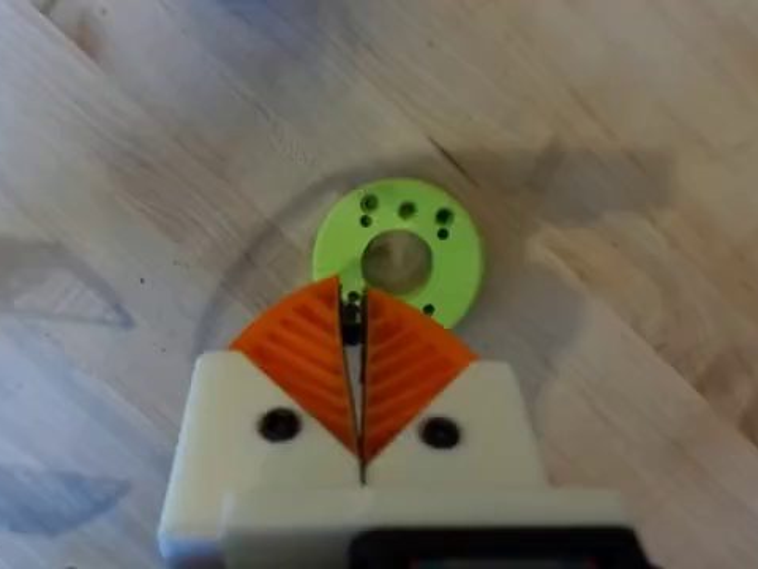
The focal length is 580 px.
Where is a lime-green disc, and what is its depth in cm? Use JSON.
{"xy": [394, 207], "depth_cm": 29.6}
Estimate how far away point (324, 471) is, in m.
0.141
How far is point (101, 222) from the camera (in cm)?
32.4
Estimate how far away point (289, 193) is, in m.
0.317
